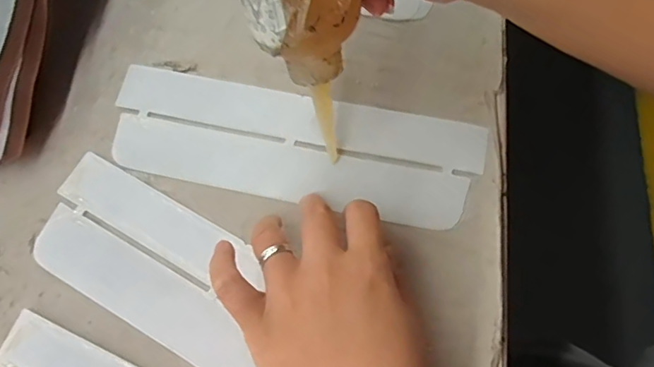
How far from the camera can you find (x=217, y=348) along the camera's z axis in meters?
0.277

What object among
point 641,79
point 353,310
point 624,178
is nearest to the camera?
point 353,310

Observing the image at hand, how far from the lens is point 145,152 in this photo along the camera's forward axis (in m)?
0.318

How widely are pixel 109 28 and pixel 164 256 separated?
16.5cm

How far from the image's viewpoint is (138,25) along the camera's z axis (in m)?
0.351

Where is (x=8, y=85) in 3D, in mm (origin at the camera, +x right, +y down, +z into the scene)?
(-187, -58, 306)

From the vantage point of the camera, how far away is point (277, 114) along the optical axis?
321 mm

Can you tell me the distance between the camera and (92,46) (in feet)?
1.134

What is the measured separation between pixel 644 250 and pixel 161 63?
3.720ft

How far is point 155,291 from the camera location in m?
0.289

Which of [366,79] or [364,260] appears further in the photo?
[366,79]

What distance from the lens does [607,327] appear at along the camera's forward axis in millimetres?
1134

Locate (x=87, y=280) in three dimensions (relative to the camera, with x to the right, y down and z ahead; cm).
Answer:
(-13.4, 5.4, 29.1)

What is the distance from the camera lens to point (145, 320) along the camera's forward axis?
0.931 feet

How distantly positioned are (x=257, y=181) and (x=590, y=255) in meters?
1.058

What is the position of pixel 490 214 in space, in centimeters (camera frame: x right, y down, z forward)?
(9.3, 1.8, 29.5)

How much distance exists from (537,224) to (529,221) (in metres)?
0.018

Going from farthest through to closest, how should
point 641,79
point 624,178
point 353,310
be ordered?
point 624,178 → point 641,79 → point 353,310

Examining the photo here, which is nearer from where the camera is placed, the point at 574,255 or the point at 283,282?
the point at 283,282

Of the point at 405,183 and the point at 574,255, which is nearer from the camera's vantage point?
the point at 405,183

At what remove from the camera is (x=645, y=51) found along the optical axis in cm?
28.4

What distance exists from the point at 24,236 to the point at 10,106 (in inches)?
3.01
